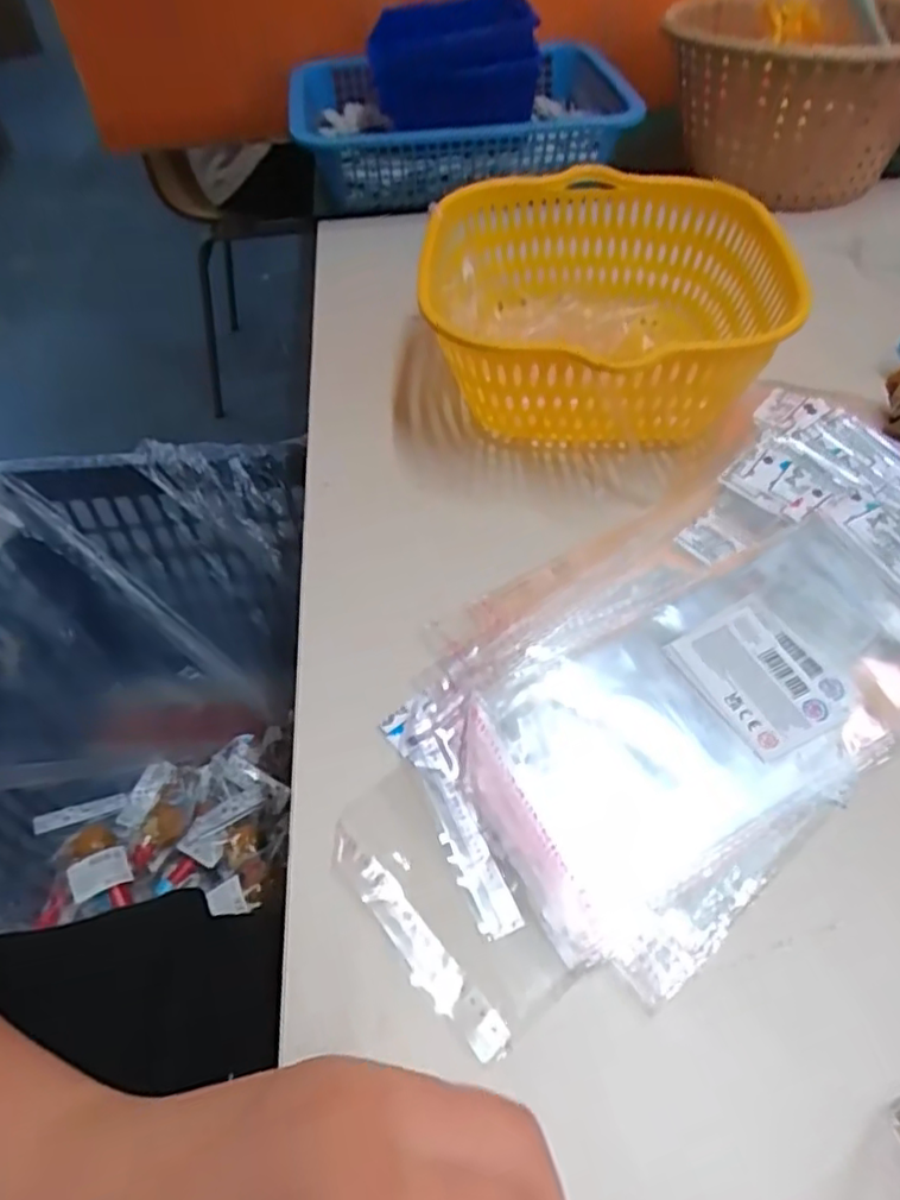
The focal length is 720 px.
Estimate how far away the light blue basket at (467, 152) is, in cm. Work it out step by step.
Edge pixels: (289, 135), (646, 112)
True size ≈ 33.6 cm
Apparent size = √((646 - 289)² + (135 - 112)²) = 358 px
Distance = focal length · true size / apparent size = 720 · 33.6 / 358 = 67.6 cm
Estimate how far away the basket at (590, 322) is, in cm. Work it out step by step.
Edge pixels: (417, 305), (811, 305)
True size ≈ 23.1 cm
Apparent size = 811 - 417 = 394 px
Distance = focal length · true size / apparent size = 720 · 23.1 / 394 = 42.2 cm
